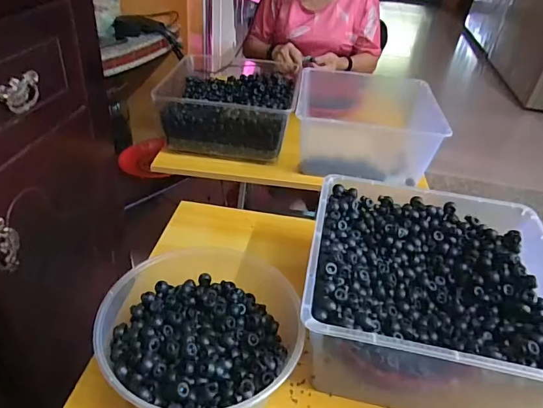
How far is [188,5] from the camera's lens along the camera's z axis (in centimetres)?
138.9

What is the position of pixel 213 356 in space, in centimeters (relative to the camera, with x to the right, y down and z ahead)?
(-6.4, 16.5, 45.8)

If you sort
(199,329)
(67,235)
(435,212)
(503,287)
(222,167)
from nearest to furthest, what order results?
1. (199,329)
2. (503,287)
3. (435,212)
4. (67,235)
5. (222,167)

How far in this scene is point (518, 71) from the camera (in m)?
2.513

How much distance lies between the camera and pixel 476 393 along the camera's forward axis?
507mm

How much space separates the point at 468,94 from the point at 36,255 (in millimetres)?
2621

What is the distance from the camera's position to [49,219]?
67.3 centimetres

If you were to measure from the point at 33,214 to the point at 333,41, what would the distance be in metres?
1.003

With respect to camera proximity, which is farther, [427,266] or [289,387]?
[427,266]

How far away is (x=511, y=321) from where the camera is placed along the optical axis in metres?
0.520

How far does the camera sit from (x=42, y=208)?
25.43 inches

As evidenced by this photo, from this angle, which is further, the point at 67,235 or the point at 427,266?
the point at 67,235

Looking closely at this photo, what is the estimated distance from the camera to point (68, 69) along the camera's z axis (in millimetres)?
638

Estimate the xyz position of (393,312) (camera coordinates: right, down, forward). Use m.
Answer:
(0.148, 0.132, 0.524)

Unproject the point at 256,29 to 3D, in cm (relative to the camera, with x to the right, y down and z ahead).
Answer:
(-5.0, -55.7, 134.9)

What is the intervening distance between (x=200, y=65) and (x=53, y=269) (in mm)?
1046

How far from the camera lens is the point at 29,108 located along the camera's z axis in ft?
1.859

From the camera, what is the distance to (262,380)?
45.9cm

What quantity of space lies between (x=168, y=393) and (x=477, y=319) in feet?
1.236

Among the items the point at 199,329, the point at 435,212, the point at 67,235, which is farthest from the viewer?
the point at 67,235

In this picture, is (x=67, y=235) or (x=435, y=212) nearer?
(x=435, y=212)

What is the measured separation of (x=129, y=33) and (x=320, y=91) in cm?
60.7

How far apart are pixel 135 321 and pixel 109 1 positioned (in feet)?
3.874
